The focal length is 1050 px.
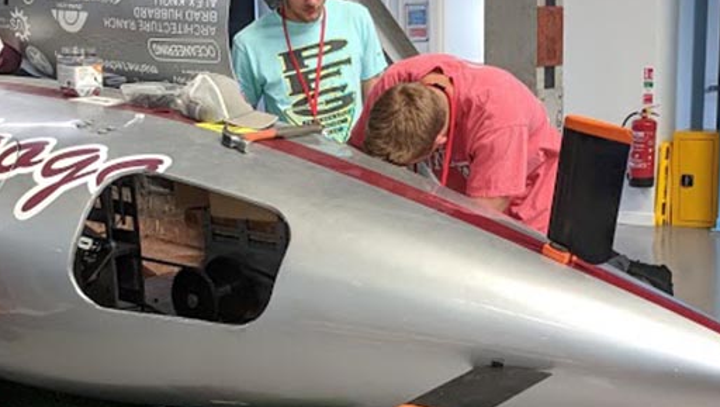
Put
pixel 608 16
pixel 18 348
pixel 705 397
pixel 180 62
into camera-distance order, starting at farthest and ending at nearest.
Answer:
pixel 608 16 > pixel 180 62 > pixel 18 348 > pixel 705 397

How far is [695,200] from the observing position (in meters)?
8.05

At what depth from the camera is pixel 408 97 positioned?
9.19 feet

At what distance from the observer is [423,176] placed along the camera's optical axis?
9.76ft

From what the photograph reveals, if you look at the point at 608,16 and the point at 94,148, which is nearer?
the point at 94,148

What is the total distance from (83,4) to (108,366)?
1555 mm

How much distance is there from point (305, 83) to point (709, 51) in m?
6.13

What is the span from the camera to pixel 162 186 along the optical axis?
312 cm

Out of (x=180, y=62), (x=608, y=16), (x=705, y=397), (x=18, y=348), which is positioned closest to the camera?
(x=705, y=397)

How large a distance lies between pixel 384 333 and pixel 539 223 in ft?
3.44

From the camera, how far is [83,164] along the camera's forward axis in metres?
2.77

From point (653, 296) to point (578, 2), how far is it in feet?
20.4

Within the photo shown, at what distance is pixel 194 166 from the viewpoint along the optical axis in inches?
107

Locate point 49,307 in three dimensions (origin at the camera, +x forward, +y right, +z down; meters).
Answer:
(2.67, -0.80, 0.27)

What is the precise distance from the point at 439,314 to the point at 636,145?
19.6 feet

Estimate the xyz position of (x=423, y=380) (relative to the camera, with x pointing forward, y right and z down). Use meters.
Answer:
(2.35, 0.14, 0.40)

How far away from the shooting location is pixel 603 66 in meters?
8.15

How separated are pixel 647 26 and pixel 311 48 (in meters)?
4.79

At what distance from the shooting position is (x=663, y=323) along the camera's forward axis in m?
2.21

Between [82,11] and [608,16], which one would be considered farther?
[608,16]

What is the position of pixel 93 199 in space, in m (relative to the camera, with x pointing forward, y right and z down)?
(2.68, -0.68, -0.01)

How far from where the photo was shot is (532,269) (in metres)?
2.35
